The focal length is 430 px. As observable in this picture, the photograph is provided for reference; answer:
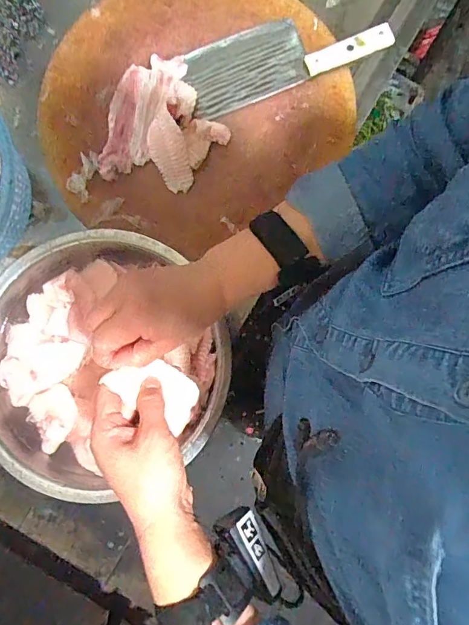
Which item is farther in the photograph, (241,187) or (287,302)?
(241,187)

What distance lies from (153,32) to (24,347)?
467 millimetres

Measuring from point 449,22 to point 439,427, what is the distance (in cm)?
153.6

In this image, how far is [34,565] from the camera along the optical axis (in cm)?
110.9

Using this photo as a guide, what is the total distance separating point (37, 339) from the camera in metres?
0.511

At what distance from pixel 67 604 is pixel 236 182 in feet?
3.458

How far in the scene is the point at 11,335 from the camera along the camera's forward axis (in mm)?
517

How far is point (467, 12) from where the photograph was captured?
4.195 ft

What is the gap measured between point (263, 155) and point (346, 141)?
11.1 centimetres

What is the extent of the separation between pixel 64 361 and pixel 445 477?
1.467 ft

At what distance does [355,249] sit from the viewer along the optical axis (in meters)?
0.341

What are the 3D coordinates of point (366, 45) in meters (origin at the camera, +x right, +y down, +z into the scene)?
(0.173, -0.349, 0.563)

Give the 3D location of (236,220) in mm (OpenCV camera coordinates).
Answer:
(2, -118, 555)

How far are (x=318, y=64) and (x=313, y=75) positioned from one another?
14mm

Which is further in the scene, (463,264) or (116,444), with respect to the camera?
(116,444)

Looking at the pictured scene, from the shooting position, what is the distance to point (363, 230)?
33.5cm

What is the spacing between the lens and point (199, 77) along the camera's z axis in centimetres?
57.8

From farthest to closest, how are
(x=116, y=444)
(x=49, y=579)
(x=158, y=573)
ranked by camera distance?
(x=49, y=579) > (x=116, y=444) > (x=158, y=573)

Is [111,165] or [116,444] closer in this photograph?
[116,444]

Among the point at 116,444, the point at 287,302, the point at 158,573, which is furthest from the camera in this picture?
the point at 287,302

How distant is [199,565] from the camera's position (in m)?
0.307

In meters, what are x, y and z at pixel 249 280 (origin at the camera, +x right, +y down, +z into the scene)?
(0.013, -0.027, 0.357)

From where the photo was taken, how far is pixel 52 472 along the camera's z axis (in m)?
0.477
